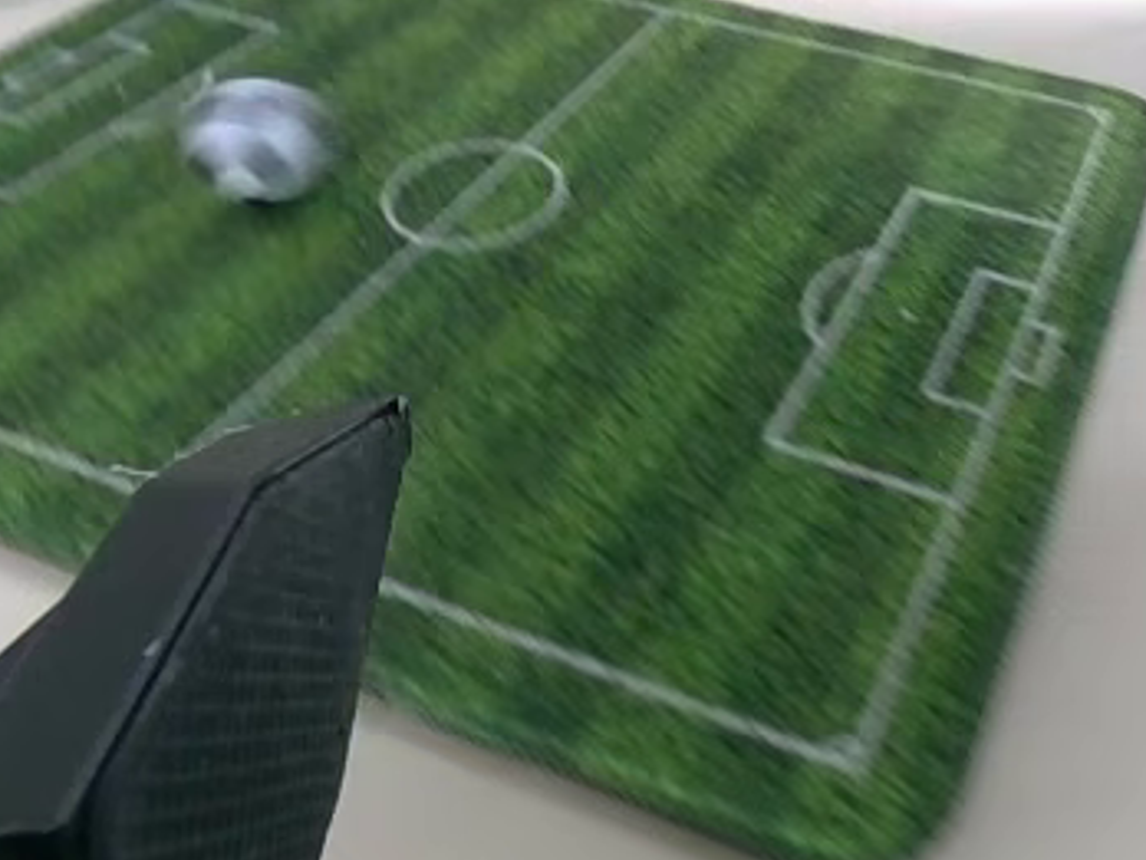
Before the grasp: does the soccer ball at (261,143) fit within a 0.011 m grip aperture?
no
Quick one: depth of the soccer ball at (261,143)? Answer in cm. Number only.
23.1
